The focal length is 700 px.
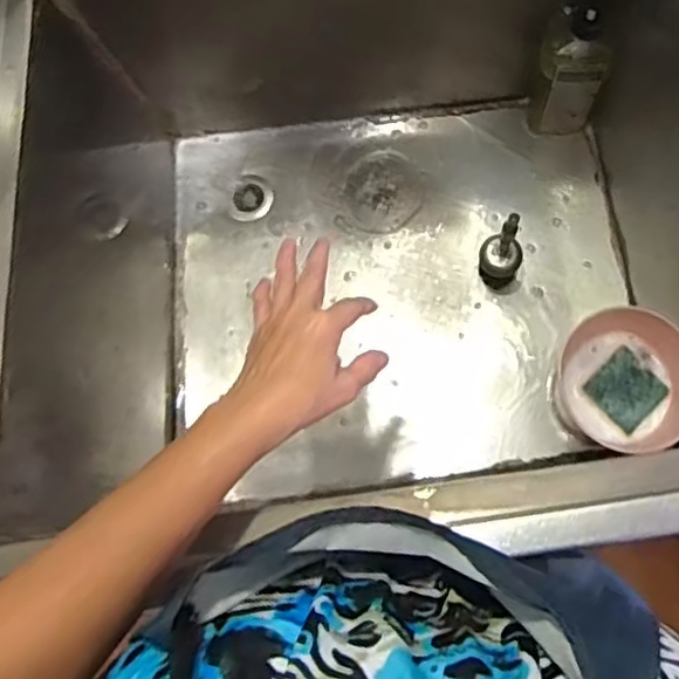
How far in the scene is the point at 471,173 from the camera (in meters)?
1.008

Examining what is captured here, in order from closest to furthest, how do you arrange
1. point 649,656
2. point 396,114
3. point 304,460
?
1. point 649,656
2. point 304,460
3. point 396,114

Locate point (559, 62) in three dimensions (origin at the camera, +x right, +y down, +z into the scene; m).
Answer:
(0.282, -0.356, 0.818)

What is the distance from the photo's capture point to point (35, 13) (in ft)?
2.281

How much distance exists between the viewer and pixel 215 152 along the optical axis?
1.062 meters

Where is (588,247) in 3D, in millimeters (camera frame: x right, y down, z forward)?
(359, -135, 957)

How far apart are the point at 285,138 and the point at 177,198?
0.592 feet

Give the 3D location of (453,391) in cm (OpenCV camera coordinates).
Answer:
(16.0, 6.1, 96.4)

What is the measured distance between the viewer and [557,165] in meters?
0.995

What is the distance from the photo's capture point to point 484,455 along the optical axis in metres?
0.946

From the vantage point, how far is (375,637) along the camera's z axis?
30.2 centimetres

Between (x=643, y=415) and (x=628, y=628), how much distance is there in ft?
1.744

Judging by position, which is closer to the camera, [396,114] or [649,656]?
[649,656]

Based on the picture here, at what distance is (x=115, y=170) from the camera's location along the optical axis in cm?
103.9

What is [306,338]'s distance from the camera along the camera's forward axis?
1.678 ft

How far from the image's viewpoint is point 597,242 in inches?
37.59

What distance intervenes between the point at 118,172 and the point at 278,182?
0.226 metres

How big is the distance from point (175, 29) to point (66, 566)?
78.4cm

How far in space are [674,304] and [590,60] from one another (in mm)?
341

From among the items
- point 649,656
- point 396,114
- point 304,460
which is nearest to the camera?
point 649,656

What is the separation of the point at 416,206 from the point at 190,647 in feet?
2.614
